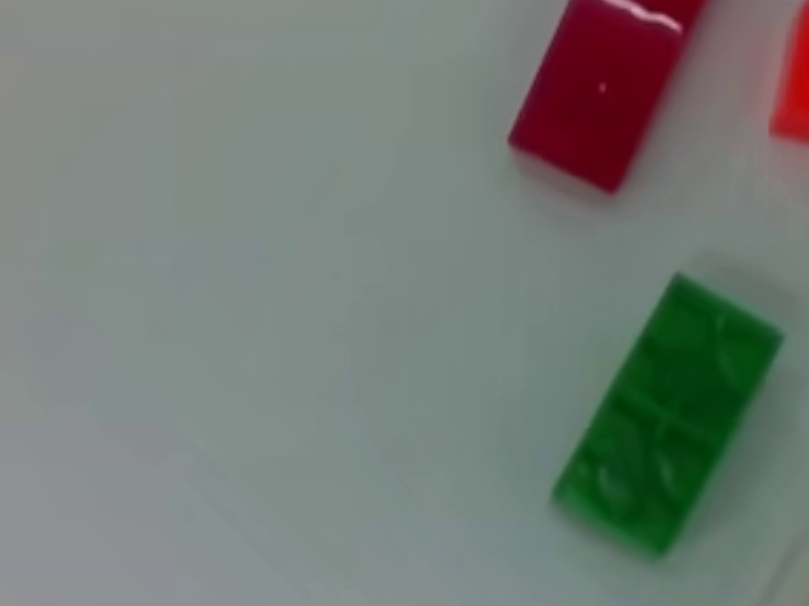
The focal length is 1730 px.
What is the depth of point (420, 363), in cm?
22.3
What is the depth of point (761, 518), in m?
0.22
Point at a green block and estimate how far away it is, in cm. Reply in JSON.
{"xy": [669, 417], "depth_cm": 21.5}
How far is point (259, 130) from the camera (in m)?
0.23
